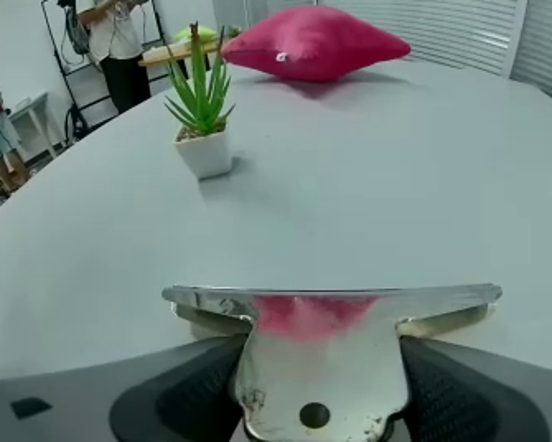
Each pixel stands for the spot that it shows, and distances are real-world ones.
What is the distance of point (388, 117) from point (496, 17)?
0.743 meters

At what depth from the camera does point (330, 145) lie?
276 mm

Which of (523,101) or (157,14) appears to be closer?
(523,101)

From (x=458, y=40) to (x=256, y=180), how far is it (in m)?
0.973

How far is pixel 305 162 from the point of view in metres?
0.257

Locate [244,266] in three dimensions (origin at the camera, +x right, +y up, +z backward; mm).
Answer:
(-22, -31, -174)

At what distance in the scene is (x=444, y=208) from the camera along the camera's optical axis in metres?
0.177

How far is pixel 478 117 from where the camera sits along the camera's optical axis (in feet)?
0.961

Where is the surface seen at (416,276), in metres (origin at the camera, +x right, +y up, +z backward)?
(0.088, -0.036, -0.141)

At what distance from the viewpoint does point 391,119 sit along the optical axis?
1.021 ft

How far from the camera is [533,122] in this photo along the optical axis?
27.1 centimetres

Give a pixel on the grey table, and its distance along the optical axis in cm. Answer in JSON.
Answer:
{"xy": [485, 205], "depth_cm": 17.0}

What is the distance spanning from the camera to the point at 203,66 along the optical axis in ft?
0.660

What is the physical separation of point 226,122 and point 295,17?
0.333 m

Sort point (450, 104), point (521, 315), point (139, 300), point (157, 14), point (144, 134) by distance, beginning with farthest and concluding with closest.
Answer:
point (157, 14)
point (144, 134)
point (450, 104)
point (139, 300)
point (521, 315)

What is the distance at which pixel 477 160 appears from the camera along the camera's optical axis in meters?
0.217

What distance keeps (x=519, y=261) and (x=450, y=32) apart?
991mm

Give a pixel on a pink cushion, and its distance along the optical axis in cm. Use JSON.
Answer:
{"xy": [313, 45], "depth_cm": 34.9}

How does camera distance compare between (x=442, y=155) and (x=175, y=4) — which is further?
(x=175, y=4)

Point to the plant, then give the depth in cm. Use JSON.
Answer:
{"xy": [198, 116], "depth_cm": 22.5}
